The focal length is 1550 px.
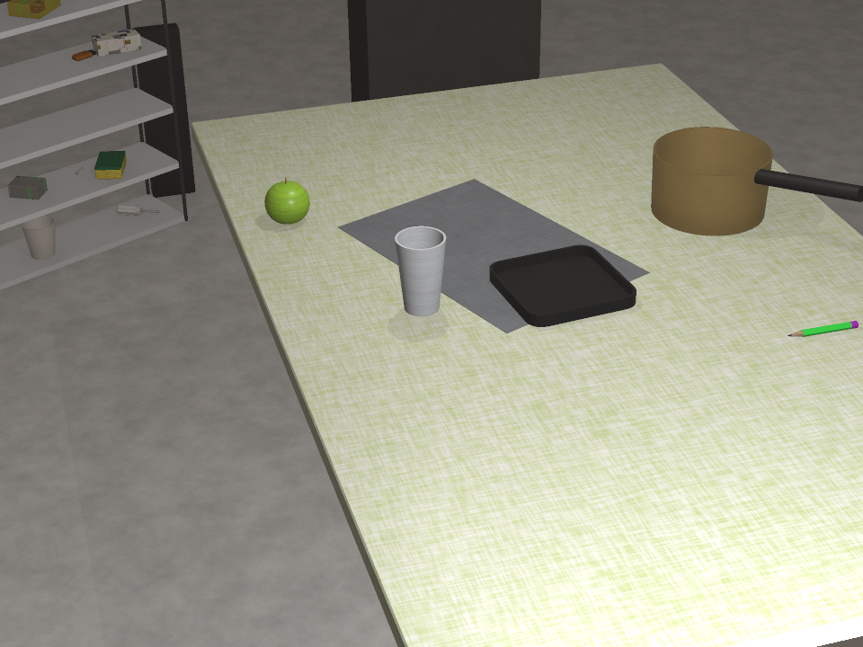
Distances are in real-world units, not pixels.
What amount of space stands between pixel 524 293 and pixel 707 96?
228.9cm

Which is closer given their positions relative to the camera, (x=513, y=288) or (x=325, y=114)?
(x=513, y=288)

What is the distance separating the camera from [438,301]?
2.019 m

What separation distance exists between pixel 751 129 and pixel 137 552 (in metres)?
2.132

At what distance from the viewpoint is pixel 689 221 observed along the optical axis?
7.209 feet

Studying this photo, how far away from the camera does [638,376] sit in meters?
1.887

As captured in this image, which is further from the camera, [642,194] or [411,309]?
[642,194]

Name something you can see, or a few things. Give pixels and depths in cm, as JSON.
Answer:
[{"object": "pencil", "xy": [826, 329], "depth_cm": 196.3}, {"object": "cup", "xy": [421, 268], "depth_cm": 197.2}]

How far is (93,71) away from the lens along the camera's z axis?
327.1cm

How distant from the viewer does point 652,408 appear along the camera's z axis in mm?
1828

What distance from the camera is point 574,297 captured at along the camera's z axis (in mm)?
2047

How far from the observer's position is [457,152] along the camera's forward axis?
2455 mm

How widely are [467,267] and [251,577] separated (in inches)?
27.60

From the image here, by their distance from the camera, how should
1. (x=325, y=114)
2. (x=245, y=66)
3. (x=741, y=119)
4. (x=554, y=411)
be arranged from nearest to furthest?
(x=554, y=411)
(x=325, y=114)
(x=741, y=119)
(x=245, y=66)

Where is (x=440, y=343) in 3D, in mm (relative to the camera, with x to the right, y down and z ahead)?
(12, 26, 1959)

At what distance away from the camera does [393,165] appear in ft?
7.922

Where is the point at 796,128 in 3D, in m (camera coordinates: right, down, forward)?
(0.941, -0.503, 3.994)

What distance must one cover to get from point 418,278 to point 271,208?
33.6cm
